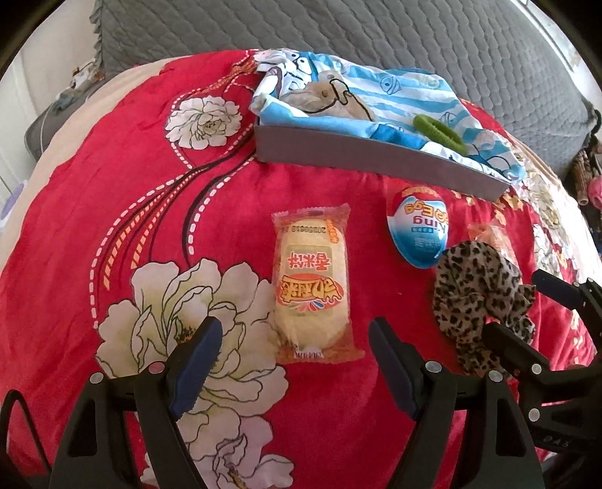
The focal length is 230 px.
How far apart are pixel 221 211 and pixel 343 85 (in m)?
0.180

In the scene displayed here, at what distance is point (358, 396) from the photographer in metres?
0.116

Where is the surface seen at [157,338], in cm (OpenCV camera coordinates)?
(-8.2, 4.7, 11.3)

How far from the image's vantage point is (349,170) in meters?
0.198

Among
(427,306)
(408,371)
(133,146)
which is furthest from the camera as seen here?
(133,146)

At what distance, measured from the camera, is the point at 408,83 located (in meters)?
0.262

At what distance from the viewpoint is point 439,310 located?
5.44 inches

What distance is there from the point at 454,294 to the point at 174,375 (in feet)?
0.528

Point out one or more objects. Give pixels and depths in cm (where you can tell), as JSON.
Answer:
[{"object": "green hair ring", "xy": [440, 131]}, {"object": "red flowered blanket", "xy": [112, 180], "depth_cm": 14.6}, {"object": "leopard-print scrunchie", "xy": [478, 296], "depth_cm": 11.4}, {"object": "yellow snack cake packet", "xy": [312, 285], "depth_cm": 12.2}, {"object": "grey tray", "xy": [376, 158], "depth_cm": 18.5}, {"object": "blue striped cloth", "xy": [406, 90], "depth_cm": 27.0}]

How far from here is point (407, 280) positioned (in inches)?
6.03

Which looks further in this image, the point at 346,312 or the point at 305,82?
the point at 305,82

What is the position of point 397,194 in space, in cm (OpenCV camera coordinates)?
(7.5, -4.8, 15.9)

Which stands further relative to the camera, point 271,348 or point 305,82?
point 305,82

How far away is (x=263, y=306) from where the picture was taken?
13.9cm

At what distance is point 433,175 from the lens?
0.193 m

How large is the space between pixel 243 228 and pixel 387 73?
1.113 ft

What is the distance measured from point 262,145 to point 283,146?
0.017 meters

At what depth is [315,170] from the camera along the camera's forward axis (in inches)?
7.58
